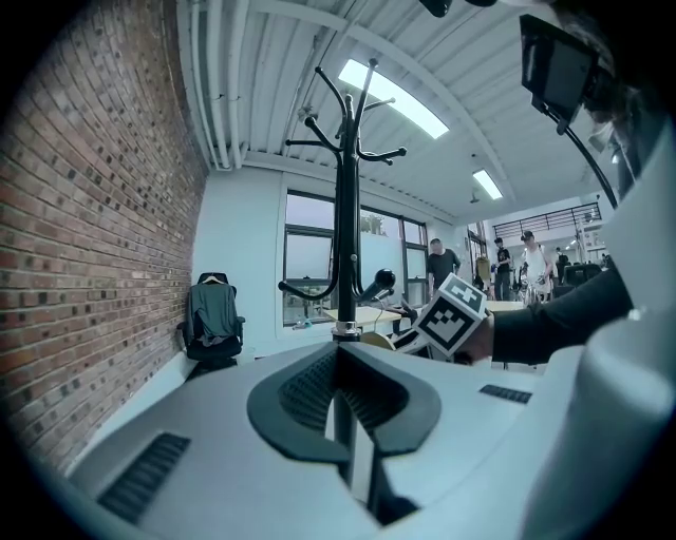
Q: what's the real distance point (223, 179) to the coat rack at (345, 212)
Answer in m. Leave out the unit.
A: 2.38
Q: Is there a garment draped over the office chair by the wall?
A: Yes, a dark garment is draped over the back of the chair.
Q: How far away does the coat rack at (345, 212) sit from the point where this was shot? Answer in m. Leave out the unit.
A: 0.30
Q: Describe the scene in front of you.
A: A black coat rack with curved hooks stands in front of the gripper in a bright room with a white ceiling. A brick wall and an office chair with a garment on it are to the left. On the right, an arm reaches in beside a cube with black-and-white markers, and several people stand in the background.
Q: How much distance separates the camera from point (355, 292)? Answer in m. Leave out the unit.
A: 0.27
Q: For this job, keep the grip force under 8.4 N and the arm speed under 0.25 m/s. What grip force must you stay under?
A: I must keep the grip force under 8.4 N.
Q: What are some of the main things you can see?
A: Coat rack, office chair, brick wall, windows, ceiling lights, people
